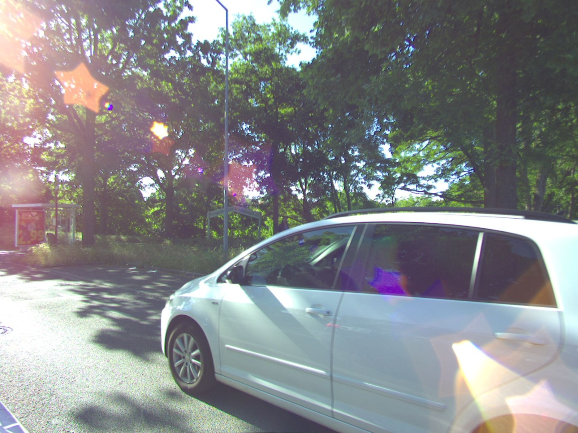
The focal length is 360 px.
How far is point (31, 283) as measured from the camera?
9.17 metres

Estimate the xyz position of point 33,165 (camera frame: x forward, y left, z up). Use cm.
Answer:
(2266, 1674, 330)

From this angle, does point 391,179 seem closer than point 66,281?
No

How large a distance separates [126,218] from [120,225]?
818 millimetres

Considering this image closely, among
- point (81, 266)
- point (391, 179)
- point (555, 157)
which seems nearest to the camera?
point (555, 157)

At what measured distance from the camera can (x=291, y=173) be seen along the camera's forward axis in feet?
50.3

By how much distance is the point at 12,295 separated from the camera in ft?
24.1

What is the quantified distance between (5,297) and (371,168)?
78.3 feet

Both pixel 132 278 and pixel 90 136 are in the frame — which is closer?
pixel 132 278

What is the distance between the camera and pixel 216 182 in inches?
740

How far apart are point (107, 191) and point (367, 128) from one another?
31.5 metres

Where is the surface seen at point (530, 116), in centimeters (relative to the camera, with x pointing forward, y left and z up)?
(503, -322, 130)

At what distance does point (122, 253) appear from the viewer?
43.4 feet

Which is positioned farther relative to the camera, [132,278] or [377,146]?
[377,146]

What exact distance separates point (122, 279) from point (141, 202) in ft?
89.3

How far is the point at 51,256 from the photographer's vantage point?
40.1 ft

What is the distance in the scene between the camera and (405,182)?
24.2 meters

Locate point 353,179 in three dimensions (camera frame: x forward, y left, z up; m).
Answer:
(26.90, -4.72, 2.65)

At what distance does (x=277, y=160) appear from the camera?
48.5 feet

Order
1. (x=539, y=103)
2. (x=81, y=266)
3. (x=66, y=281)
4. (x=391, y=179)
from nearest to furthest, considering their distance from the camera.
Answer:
1. (x=539, y=103)
2. (x=66, y=281)
3. (x=81, y=266)
4. (x=391, y=179)

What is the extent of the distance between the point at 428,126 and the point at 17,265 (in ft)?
49.8

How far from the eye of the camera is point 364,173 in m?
26.0

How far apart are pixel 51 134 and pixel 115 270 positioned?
18088 mm
